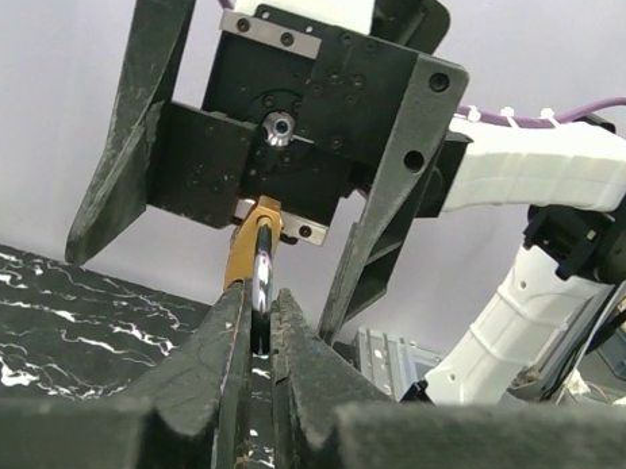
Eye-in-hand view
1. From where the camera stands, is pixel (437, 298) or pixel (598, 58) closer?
pixel (598, 58)
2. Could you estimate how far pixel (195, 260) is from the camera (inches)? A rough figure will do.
35 inches
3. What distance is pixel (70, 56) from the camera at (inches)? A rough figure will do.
29 inches
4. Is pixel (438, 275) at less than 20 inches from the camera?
no
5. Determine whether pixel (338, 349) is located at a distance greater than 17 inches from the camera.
yes
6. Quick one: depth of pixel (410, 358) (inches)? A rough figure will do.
36 inches
